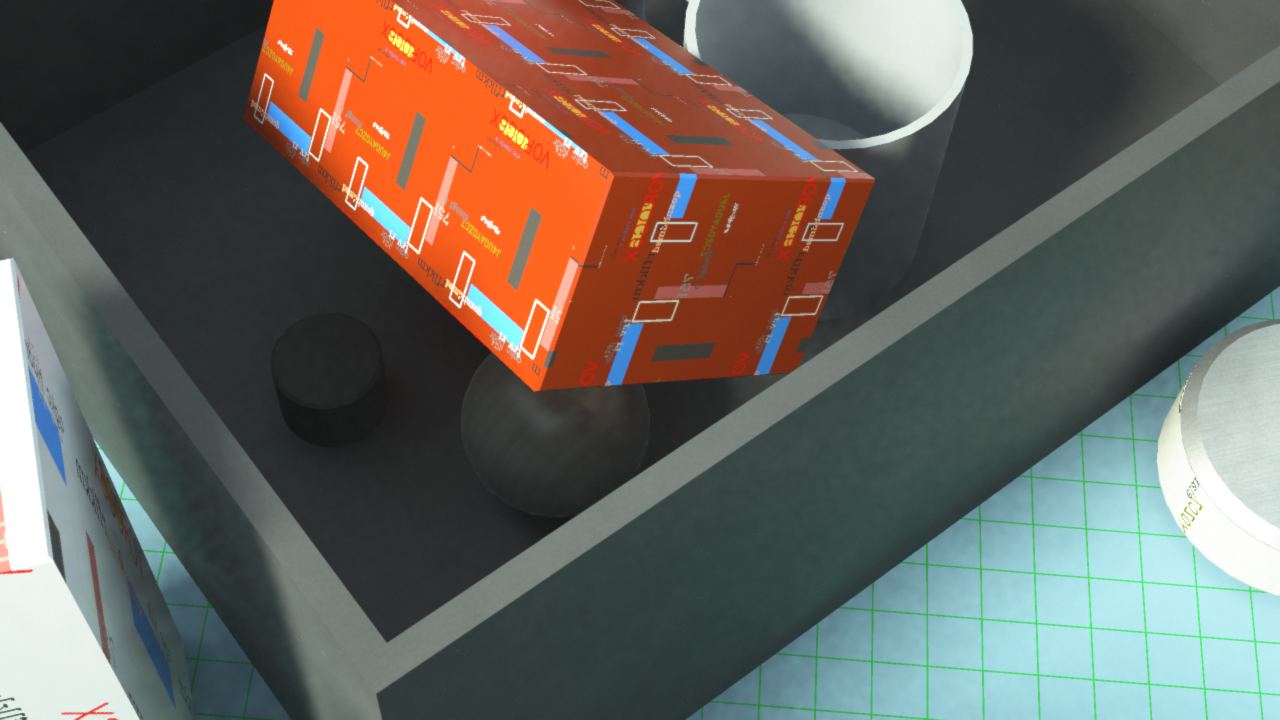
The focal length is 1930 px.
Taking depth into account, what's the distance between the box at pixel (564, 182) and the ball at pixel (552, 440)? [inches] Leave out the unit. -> 4.3
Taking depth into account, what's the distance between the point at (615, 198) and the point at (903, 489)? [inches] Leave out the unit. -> 5.2
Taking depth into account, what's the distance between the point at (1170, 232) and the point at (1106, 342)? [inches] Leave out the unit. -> 2.0
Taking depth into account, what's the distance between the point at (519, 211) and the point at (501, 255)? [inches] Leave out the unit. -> 0.5
